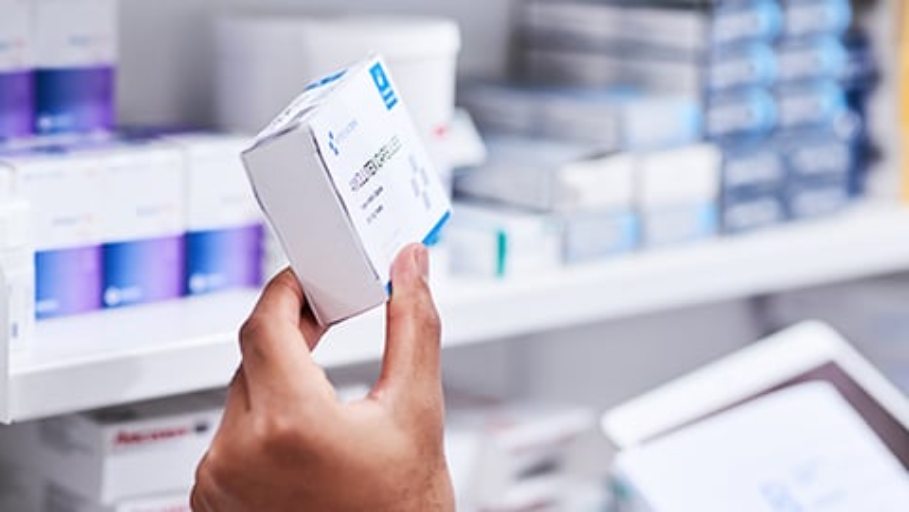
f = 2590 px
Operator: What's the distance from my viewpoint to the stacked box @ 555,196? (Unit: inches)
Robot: 60.7 in
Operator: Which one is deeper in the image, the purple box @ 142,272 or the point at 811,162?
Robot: the point at 811,162
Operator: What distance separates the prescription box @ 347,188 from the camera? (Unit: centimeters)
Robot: 115.3 cm
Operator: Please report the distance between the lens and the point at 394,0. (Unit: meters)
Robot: 1.657 m
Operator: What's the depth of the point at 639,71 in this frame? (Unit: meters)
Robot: 1.653 m
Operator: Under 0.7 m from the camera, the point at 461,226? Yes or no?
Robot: no
